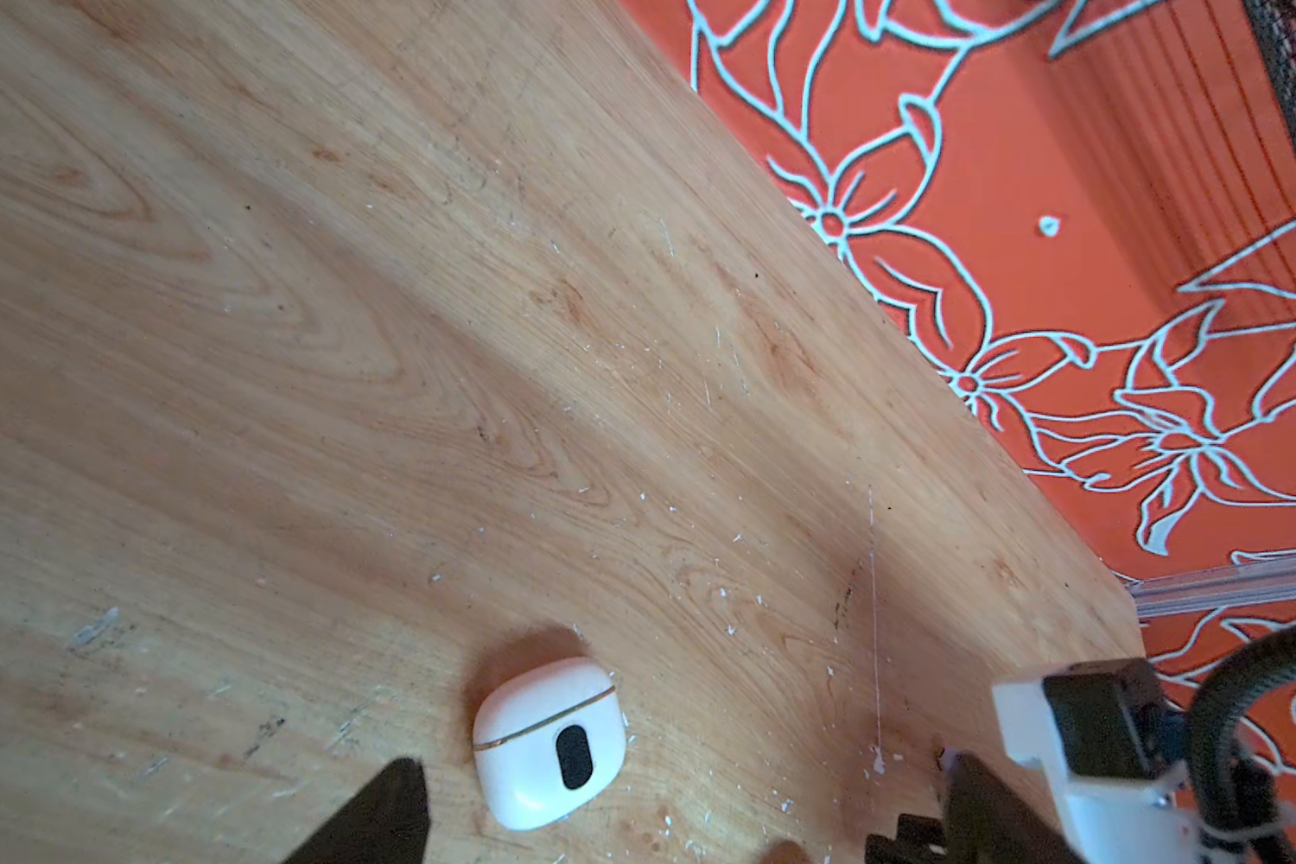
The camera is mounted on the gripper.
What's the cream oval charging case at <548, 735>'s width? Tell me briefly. Width-wise, the cream oval charging case at <548, 735> comes in at 0.052 meters.
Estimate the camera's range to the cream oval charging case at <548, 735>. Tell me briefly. The camera is separated from the cream oval charging case at <548, 735> by 0.197 meters.
